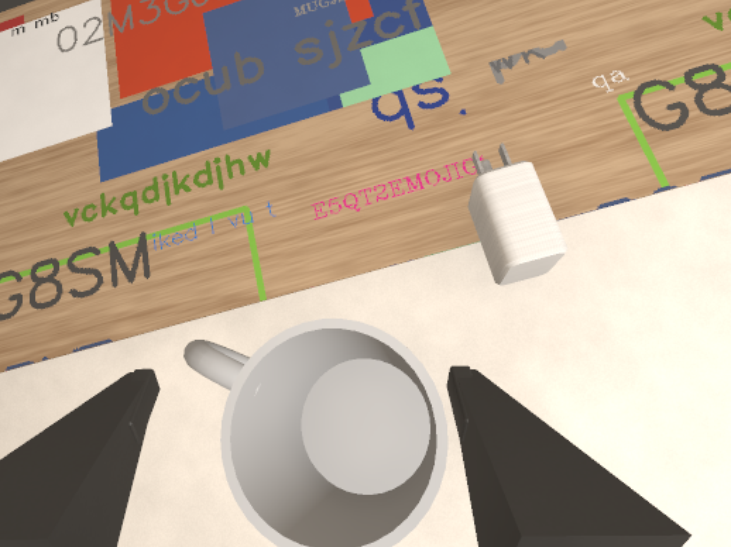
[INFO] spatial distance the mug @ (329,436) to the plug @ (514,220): 12.6 cm
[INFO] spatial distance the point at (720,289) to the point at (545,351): 8.1 cm
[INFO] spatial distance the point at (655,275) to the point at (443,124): 12.6 cm
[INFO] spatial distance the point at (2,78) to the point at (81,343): 20.5 cm
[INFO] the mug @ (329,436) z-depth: 22.1 cm
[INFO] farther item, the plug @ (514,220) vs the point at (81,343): the point at (81,343)
